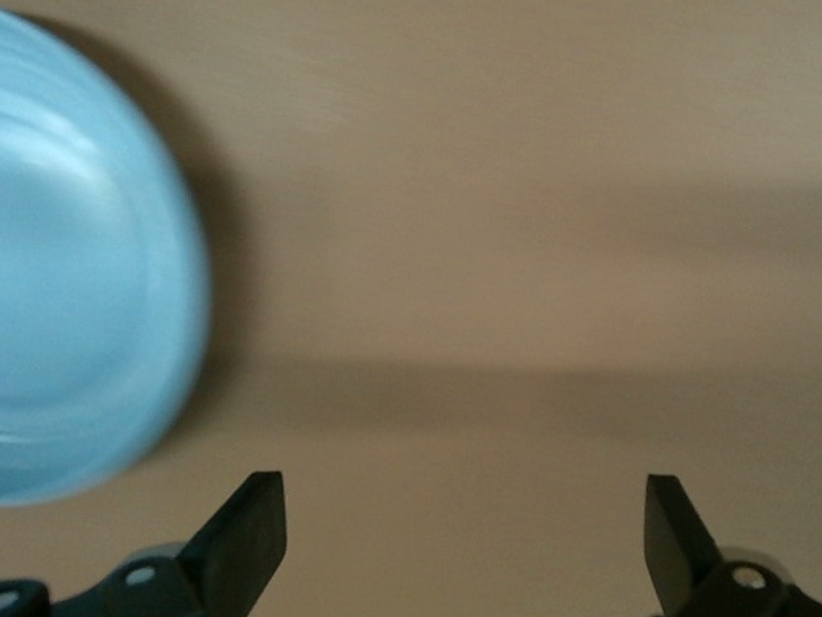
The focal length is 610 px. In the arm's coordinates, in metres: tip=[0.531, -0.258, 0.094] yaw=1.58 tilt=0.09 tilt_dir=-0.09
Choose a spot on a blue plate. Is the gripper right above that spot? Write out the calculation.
Blue plate: pixel (98, 258)
Spot straight below the gripper: (480, 381)
Gap right in the image ≈ -0.154 m
Gap up in the image ≈ 0.057 m
Image right, in the arm's axes = (cos(yaw), sin(yaw)) = (cos(1.58), sin(1.58)) = (-0.009, 1.000)
Image up, in the arm's axes = (-sin(yaw), cos(yaw)) = (-1.000, -0.009)
Move = gap right × image right + gap up × image up = -0.154 × (-0.009, 1.000) + 0.057 × (-1.000, -0.009) = (-0.056, -0.155) m
New position = tip + move = (0.531, -0.258) + (-0.056, -0.155) = (0.475, -0.413) m
Distance to move = √((-0.056)² + (-0.155)²) = 0.165 m
Lined up (within 0.02 m)? 0.165 ≥ 0.02, so no
